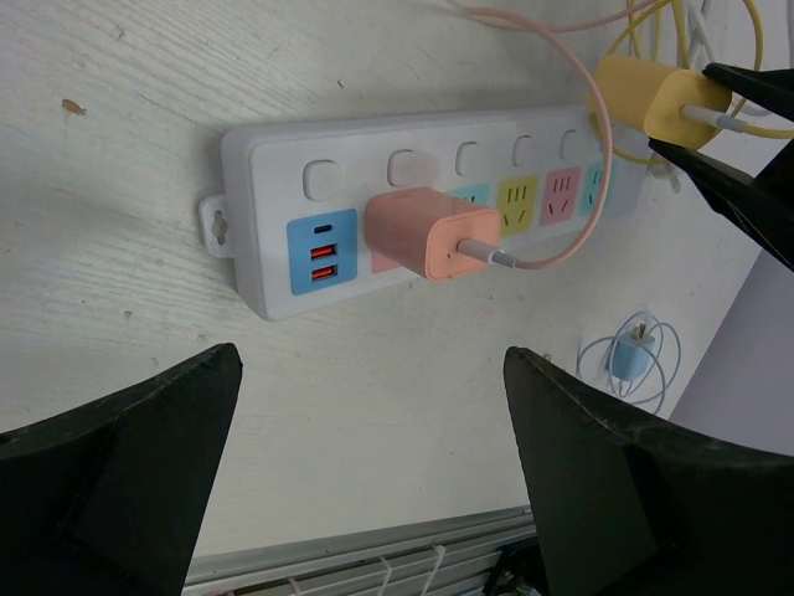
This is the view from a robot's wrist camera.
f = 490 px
(1) Is it false or true that the power strip lies on the side of the yellow block-shaped charger plug opposite the right? Answer in JSON.
Solution: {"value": "true"}
(2) To tow the yellow block-shaped charger plug further from the centre of the photo, which side of it should the rope be tied to, left or right? Answer in JSON.
Solution: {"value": "right"}
